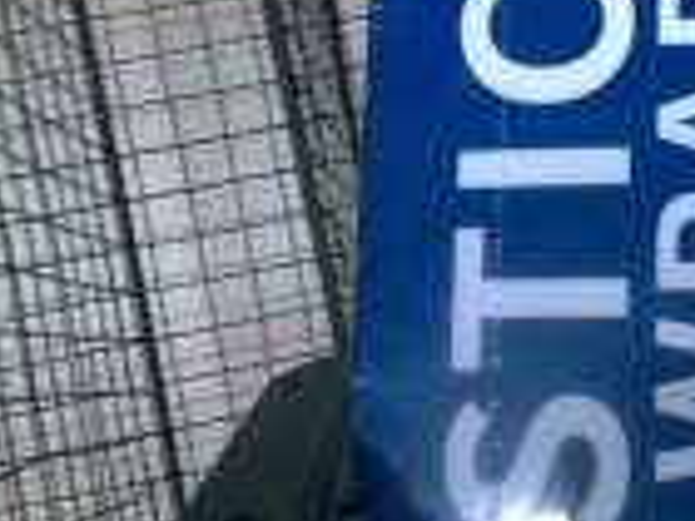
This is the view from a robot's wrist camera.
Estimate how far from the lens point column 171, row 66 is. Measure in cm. approximately 34.7 centimeters
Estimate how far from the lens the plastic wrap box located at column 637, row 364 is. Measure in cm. approximately 8.2 centimeters
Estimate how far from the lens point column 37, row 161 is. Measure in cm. approximately 35.0 centimeters
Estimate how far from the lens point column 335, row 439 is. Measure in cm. approximately 8.9 centimeters
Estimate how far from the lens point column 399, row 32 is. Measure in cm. approximately 9.5 centimeters
